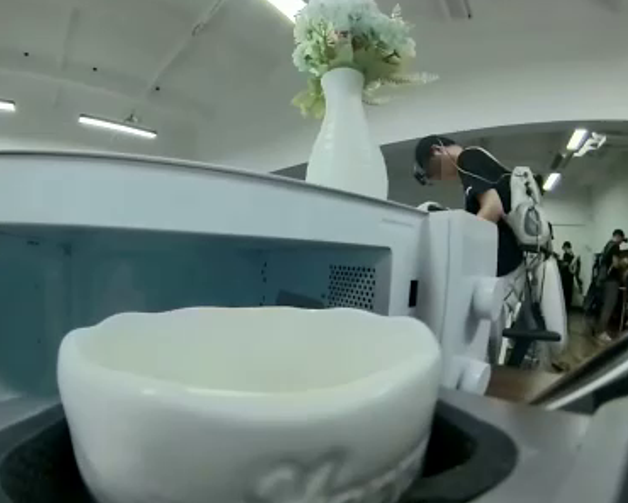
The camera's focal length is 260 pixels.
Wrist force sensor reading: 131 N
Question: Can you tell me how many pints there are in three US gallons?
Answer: Three US gallons is 24 US pints.

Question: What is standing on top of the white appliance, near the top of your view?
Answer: It's a white vase holding pale flowers.

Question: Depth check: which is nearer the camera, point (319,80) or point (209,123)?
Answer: point (319,80)

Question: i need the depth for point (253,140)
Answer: about 3.74 meters

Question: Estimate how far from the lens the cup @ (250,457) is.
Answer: about 0.05 meters

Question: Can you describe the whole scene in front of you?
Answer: I'm in a large indoor room with fluorescent lights on the ceiling, and a white bowl-like container is right in front of me. Behind it is an open microwave with a vase of flowers on top. Several people are in the background, including one in a dark cap and dark shirt on the right.

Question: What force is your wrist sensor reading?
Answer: It reads 131 N.

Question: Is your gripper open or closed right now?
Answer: My gripper looks open, with its dark jaws spread to either side of the white container.

